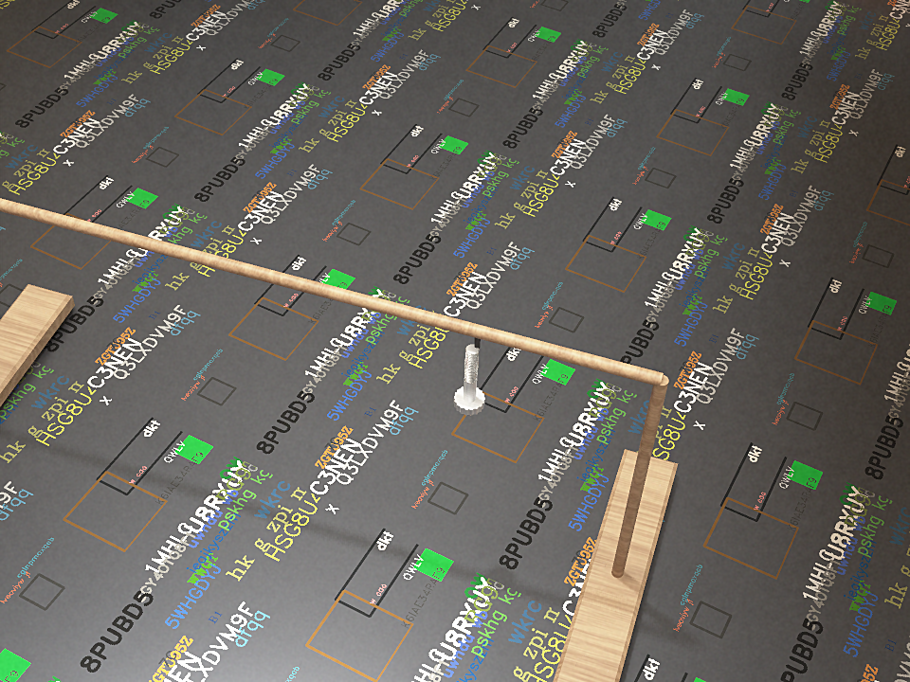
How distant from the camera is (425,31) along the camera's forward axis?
3.256 feet

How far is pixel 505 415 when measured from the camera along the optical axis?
74.5 centimetres

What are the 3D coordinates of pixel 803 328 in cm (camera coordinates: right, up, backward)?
(21.3, 0.8, -79.8)

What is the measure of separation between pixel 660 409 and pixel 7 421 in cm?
38.1

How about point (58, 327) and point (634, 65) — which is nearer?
point (58, 327)

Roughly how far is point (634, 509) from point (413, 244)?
28.5 centimetres

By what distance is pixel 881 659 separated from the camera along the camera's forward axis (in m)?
0.648

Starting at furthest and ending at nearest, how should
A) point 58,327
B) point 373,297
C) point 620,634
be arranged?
point 58,327 → point 620,634 → point 373,297

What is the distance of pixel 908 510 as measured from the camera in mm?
710

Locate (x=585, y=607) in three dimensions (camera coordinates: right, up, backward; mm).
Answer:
(65, -133, -650)

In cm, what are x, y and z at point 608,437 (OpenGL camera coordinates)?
(8.7, -5.4, -73.7)

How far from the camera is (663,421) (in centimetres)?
74.5

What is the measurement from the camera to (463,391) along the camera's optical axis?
0.599 m

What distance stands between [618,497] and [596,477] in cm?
2.6

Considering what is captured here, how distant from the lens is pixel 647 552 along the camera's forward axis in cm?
67.2

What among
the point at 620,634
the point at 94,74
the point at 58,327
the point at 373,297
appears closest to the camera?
the point at 373,297

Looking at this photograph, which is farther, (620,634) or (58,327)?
(58,327)

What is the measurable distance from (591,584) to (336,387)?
0.194 metres

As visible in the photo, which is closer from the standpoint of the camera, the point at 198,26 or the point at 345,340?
the point at 345,340

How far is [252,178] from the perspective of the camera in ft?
2.869

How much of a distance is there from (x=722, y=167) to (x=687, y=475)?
0.268 metres

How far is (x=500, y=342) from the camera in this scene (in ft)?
1.841

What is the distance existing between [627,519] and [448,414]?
0.509ft
